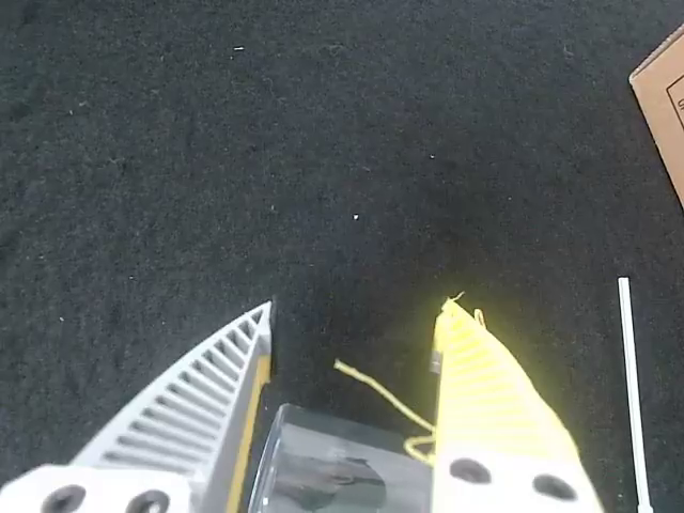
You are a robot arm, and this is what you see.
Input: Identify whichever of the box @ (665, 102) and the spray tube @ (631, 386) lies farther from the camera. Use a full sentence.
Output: Between the box @ (665, 102) and the spray tube @ (631, 386), the more distant from the lens is the box.
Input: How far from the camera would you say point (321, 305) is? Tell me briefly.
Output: The distance from the camera to point (321, 305) is 7.5 inches.
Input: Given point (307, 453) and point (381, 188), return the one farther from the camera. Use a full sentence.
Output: As for point (307, 453) and point (381, 188), the farther away is point (381, 188).
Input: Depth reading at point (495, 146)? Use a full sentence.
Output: Seen from the camera, point (495, 146) lies at a depth of 9.1 inches.
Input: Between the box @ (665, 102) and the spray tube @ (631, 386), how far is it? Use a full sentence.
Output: The Euclidean distance from the spray tube @ (631, 386) to the box @ (665, 102) measures 5.4 inches.
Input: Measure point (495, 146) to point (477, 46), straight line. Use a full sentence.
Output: The direct distance between point (495, 146) and point (477, 46) works out to 2.5 inches.
